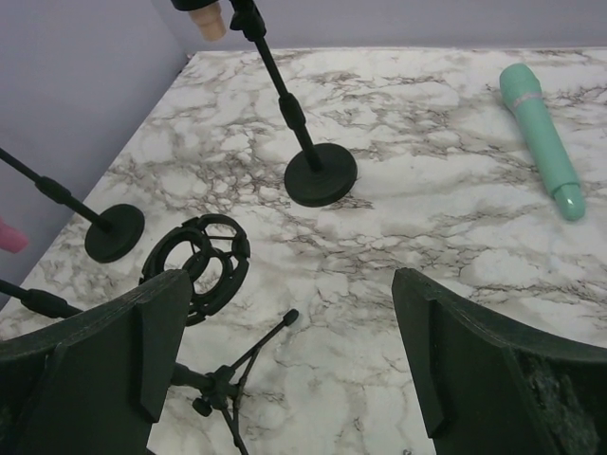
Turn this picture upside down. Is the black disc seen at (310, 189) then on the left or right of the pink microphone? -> left
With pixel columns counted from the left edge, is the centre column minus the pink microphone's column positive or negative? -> positive
